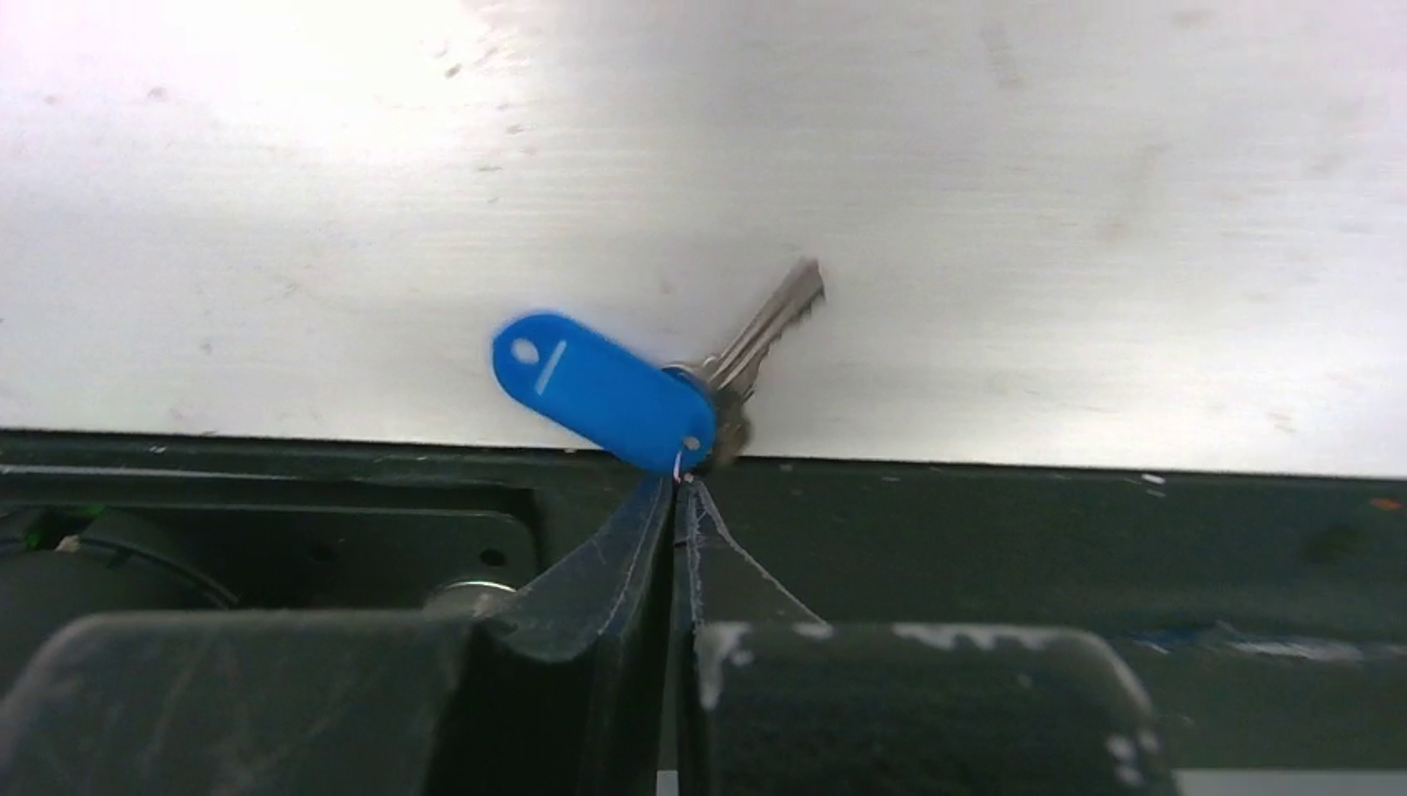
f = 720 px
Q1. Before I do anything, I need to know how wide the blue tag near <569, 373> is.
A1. 2.0 cm.

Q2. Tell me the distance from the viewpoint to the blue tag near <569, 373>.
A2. 14.3 cm.

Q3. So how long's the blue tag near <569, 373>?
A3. 4.8 cm.

